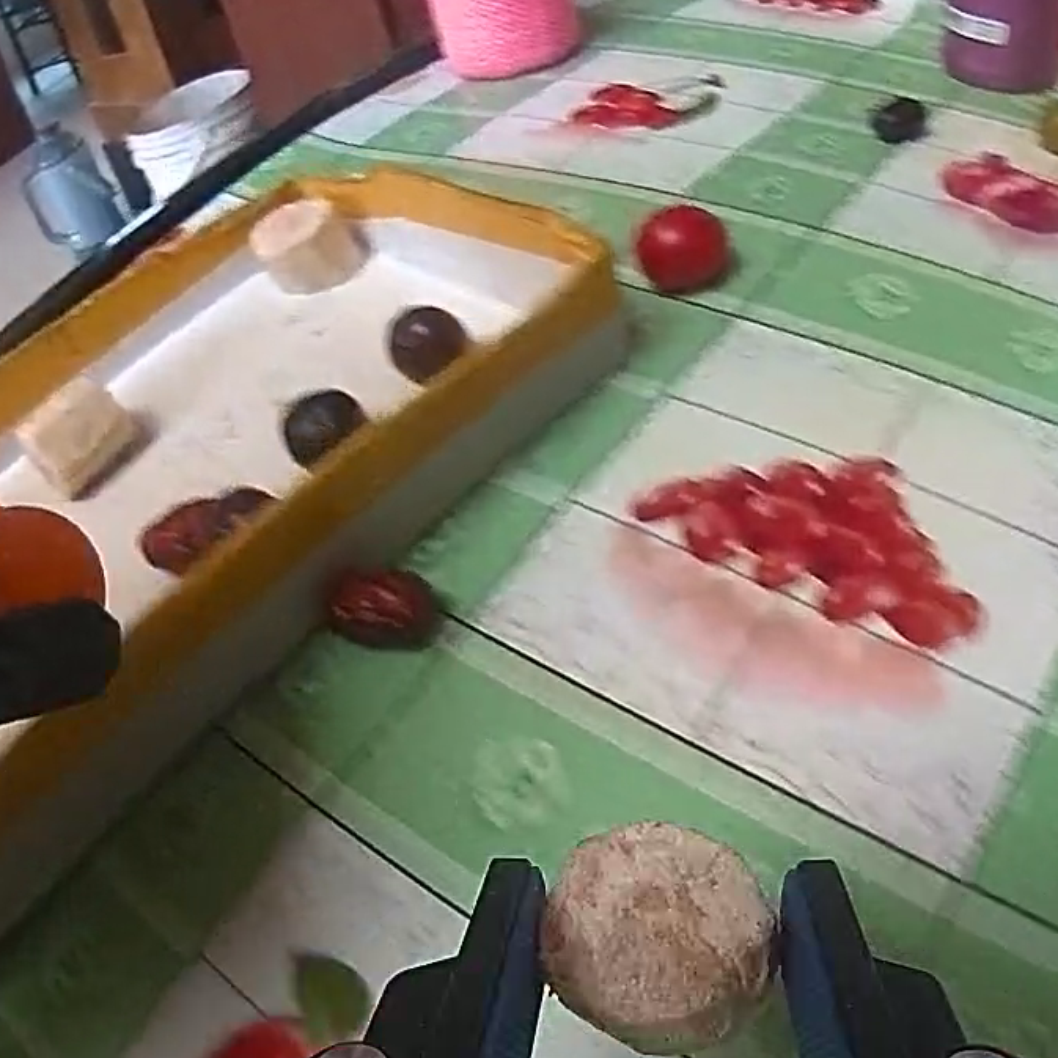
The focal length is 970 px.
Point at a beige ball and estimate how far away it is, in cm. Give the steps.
Location: (654, 939)
Endpoints: (559, 874), (761, 996)
Span in the image = √((761 - 559)² + (996 - 874)²) = 236 px
Real span ≈ 2.9 cm
Distance = focal length × real span / span in the image = 970 × 2.9 / 236 = 11.9 cm
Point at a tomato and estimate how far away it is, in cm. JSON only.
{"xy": [679, 244], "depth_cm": 29.9}
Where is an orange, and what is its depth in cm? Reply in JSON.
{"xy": [25, 557], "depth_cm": 15.0}
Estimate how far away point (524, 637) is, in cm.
23.8
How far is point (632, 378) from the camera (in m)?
0.291
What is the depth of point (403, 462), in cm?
23.8
